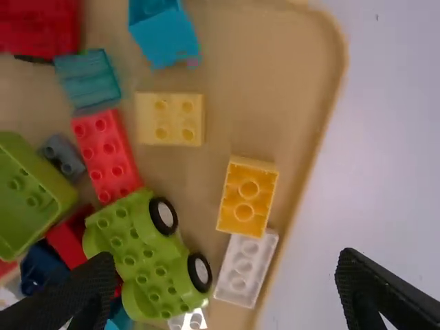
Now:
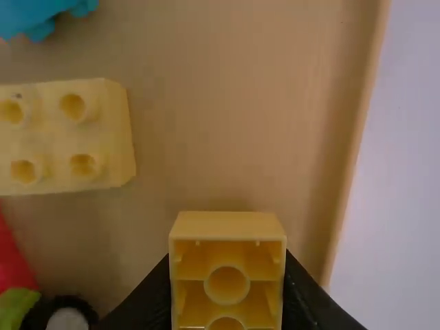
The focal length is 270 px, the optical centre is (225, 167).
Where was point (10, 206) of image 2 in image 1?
[139, 150]
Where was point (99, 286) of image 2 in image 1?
[176, 199]
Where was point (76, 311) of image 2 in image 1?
[168, 206]
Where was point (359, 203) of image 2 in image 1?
[324, 176]
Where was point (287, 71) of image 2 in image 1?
[293, 99]
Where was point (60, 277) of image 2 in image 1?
[158, 191]
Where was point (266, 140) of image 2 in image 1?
[277, 134]
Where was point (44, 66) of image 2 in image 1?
[168, 81]
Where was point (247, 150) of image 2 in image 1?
[266, 138]
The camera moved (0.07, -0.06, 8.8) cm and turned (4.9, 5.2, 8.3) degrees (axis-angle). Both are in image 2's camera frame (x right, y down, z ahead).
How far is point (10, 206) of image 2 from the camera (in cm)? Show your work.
In image 1: (139, 150)
Lens distortion: small
With the camera's turn undone = (139, 150) rotated by (-4.9, -5.2, -8.3) degrees = (111, 188)
Disparity in x = 111 - 10 = 101 px
Pixels from centre = 111 - 225 = -114 px
Depth = (focal length × move right - pixels from centre × move ahead) / disparity = (270 × 0.07 - (-114) × 8.8) / 101 = (18.9 - (-1003.2)) / 101 = 1022.1 / 101 = 10.1 cm
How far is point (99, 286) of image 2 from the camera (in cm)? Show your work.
In image 1: (176, 199)
Lens distortion: small
With the camera's turn undone = (176, 199) rotated by (-4.9, -5.2, -8.3) degrees = (156, 232)
Disparity in x = 156 - 99 = 57 px
Pixels from centre = 156 - 225 = -69 px
Depth = (focal length × move right - pixels from centre × move ahead) / disparity = (270 × 0.07 - (-69) × 8.8) / 57 = (18.9 - (-607.2)) / 57 = 626.1 / 57 = 11.0 cm
